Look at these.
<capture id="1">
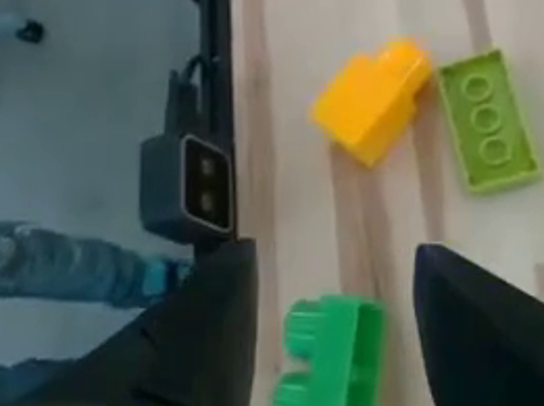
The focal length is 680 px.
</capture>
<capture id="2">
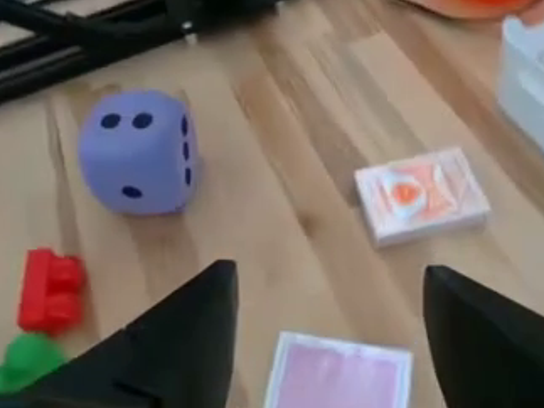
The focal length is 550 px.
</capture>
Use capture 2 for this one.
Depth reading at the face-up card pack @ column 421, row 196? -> Estimated at 435 millimeters.
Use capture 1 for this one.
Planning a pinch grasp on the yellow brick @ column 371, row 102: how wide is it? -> Around 41 millimeters, I'd say.
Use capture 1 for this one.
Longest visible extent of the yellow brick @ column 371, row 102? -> 62 millimeters or so.
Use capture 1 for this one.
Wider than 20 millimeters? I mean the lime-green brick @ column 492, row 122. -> yes
